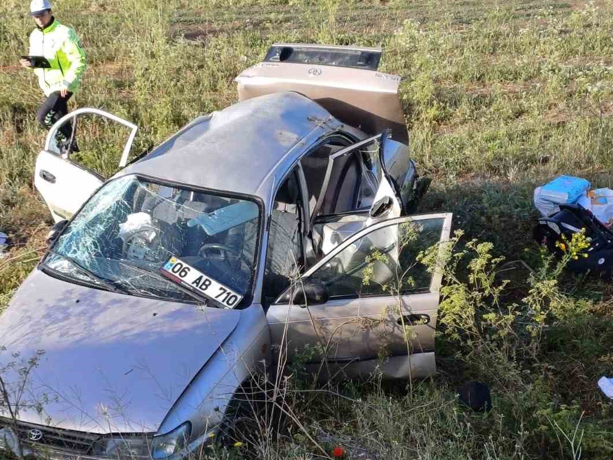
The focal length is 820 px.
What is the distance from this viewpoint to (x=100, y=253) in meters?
5.04

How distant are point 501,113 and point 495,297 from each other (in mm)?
5558

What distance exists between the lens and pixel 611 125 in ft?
31.0

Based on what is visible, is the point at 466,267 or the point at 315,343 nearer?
the point at 315,343

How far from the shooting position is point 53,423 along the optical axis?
3.96m

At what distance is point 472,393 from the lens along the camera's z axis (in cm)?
473

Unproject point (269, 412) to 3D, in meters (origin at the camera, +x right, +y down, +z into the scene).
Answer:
(-0.21, 1.06, 4.71)

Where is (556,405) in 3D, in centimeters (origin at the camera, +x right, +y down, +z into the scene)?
(145, 102, 479)

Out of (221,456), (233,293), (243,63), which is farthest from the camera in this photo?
(243,63)

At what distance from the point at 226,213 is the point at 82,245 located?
94 cm

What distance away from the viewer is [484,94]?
10950 mm

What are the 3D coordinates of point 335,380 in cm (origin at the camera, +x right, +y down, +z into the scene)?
(18, 93, 504)

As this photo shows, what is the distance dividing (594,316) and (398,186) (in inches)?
68.6

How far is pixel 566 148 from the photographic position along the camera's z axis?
351 inches

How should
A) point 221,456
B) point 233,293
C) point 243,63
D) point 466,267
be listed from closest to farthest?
point 221,456
point 233,293
point 466,267
point 243,63

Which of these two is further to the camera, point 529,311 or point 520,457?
point 529,311

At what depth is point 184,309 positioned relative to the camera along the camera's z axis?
465 cm

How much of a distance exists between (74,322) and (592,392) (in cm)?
328

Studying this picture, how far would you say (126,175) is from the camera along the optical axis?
5443 millimetres

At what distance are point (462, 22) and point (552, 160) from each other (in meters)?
5.91

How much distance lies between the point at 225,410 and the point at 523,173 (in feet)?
17.2

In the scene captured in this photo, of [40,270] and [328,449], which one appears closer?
[328,449]

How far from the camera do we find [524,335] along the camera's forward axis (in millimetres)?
5757
